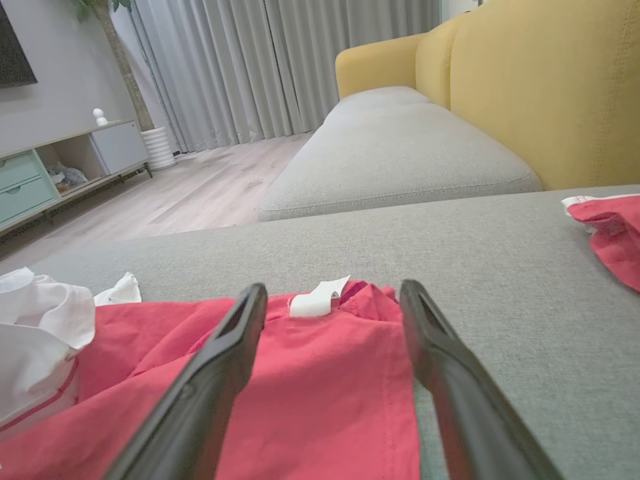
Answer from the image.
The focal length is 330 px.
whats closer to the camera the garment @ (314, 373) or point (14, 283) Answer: garment @ (314, 373)
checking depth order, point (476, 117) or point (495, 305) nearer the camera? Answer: point (495, 305)
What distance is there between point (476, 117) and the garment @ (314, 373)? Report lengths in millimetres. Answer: 1098
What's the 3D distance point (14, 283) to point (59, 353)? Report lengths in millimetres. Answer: 63
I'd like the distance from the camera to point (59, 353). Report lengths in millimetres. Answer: 183
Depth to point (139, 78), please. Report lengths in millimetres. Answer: 3449
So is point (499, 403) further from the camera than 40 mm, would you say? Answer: yes
